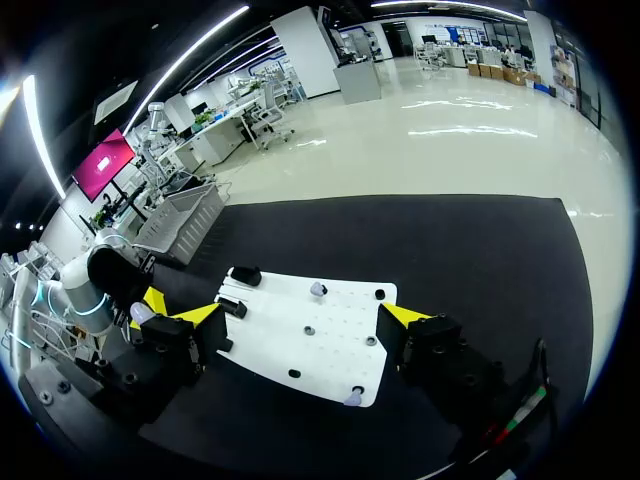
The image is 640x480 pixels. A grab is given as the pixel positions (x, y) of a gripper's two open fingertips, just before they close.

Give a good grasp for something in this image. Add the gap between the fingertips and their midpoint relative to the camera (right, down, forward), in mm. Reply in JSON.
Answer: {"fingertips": [[311, 305], [333, 288]], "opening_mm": 37, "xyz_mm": [20, 86, 276]}

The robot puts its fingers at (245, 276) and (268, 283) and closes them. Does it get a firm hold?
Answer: No

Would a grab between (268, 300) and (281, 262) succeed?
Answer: No

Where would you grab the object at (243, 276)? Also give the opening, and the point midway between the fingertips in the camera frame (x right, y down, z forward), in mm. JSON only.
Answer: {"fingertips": [[242, 297], [256, 262]], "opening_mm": 69, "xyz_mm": [-99, 77, 342]}

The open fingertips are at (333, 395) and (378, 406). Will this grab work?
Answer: Yes

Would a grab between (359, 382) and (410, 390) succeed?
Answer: No

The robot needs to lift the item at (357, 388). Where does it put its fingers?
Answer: [[340, 392], [374, 396]]

